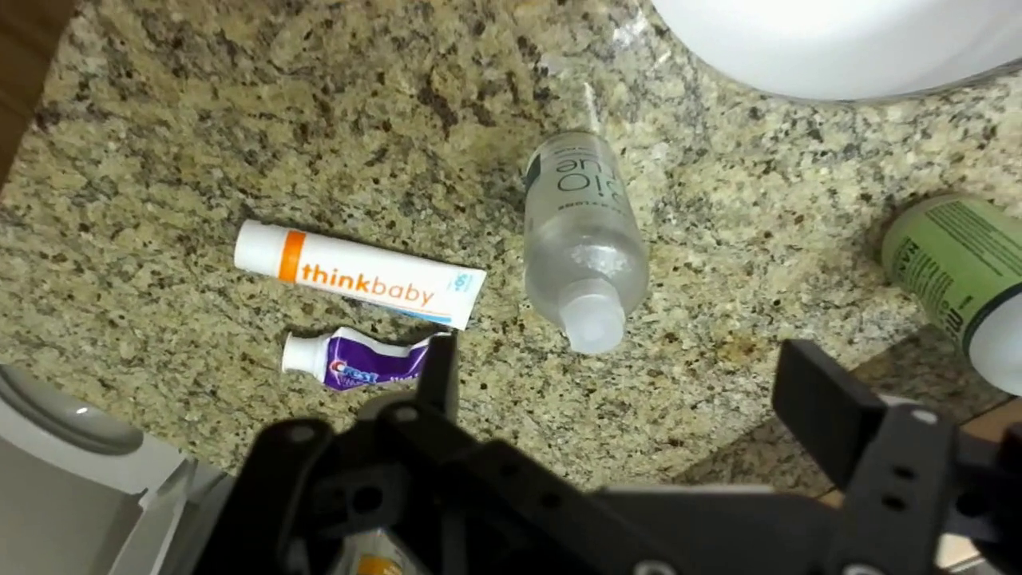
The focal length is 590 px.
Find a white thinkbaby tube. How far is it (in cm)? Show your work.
Position in the image: (427, 288)
Endpoints: (238, 237), (475, 300)
Size in pixels = √((475 − 238)² + (300 − 237)²) = 245 px
True size ≈ 15.9 cm
Depth = focal length × true size ÷ size in pixels = 590 × 15.9 ÷ 245 = 38.3 cm
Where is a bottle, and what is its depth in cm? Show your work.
Position in the image: (587, 266)
Endpoints: (524, 243), (642, 242)
Size in pixels = √((642 − 524)² + (243 − 242)²) = 118 px
True size ≈ 5.3 cm
Depth = focal length × true size ÷ size in pixels = 590 × 5.3 ÷ 118 = 26.5 cm
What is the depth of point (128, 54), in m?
0.340
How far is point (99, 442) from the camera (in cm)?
121.1
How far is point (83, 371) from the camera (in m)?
0.483
